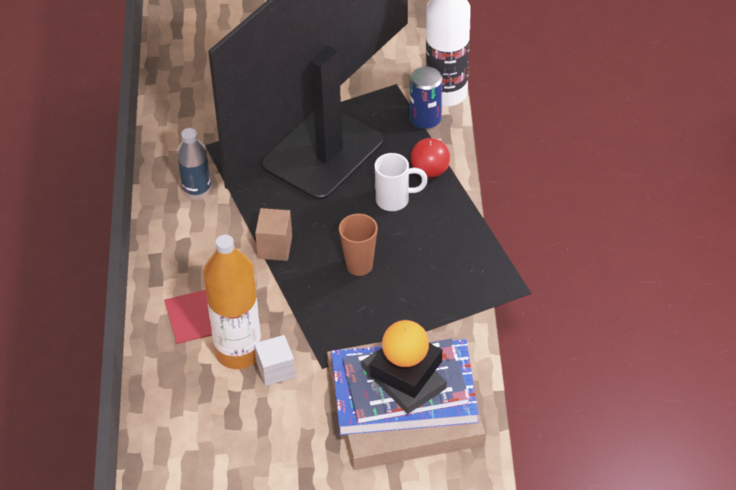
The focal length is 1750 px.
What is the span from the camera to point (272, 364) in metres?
3.156

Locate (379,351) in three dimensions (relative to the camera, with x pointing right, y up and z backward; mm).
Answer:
(20, -189, -3112)

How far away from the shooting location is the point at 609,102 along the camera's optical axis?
4.506 m

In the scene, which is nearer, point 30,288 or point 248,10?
point 248,10

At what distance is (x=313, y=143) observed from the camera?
3577mm

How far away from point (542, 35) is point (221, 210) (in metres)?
1.497

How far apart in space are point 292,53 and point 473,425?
2.546 ft

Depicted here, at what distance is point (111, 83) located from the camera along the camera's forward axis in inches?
180.63

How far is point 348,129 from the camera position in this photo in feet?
11.819

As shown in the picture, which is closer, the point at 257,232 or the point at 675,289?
the point at 257,232

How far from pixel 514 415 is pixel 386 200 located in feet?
2.285

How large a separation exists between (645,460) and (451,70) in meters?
0.956

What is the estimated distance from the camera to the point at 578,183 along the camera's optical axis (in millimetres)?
4324

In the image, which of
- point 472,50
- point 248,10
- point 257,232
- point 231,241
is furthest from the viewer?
point 472,50

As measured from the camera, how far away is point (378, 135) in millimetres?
3589

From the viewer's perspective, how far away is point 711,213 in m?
4.252

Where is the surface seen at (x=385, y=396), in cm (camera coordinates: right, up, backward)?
(3.0, -26.6, -307.6)

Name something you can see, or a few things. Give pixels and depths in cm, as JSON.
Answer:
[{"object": "cup", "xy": [358, 243], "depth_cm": 327.0}, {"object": "tile", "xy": [189, 316], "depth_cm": 330.0}]
